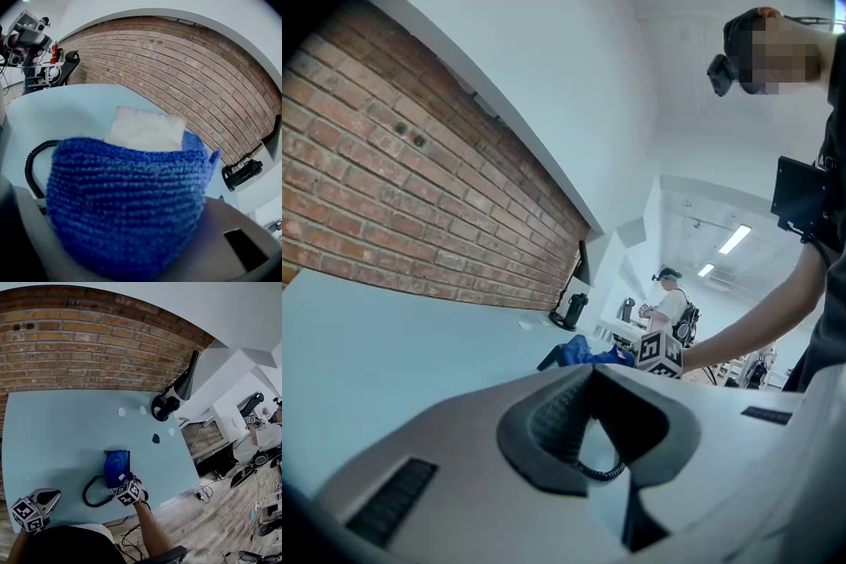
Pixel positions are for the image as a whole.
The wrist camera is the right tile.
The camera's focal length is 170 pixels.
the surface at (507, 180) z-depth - 61 cm
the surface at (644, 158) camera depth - 117 cm
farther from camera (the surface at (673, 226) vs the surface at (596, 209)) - the surface at (673, 226)
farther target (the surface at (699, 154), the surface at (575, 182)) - the surface at (699, 154)
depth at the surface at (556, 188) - 82 cm
